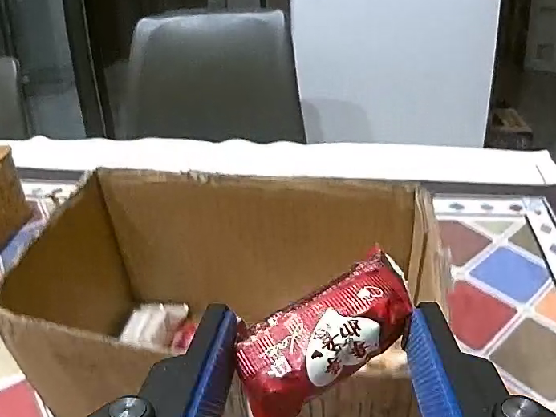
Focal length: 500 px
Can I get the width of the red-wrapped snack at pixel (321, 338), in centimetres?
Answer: roughly 2 centimetres
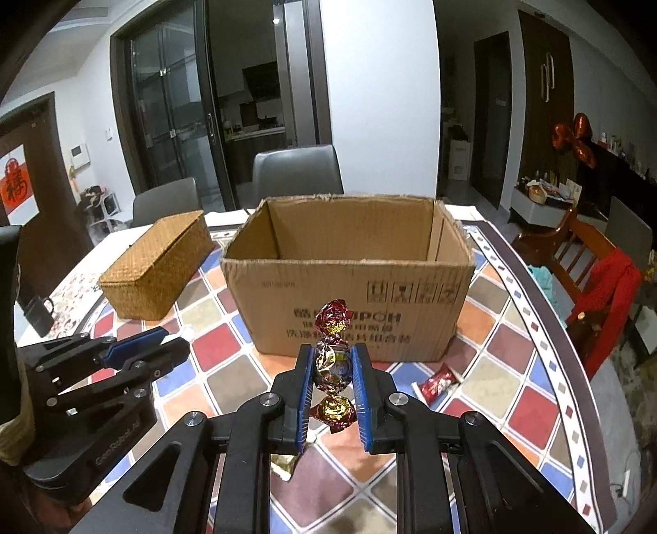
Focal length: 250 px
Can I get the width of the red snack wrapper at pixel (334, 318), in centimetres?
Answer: roughly 2 centimetres
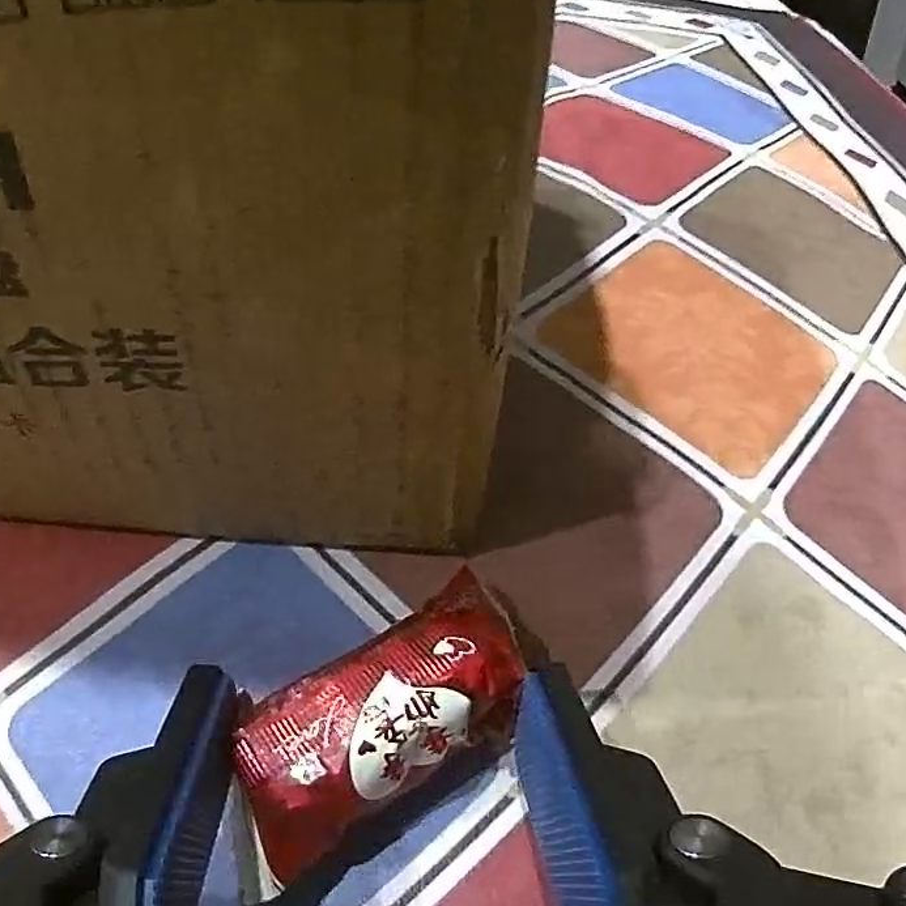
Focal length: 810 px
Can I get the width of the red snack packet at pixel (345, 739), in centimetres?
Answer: roughly 2 centimetres
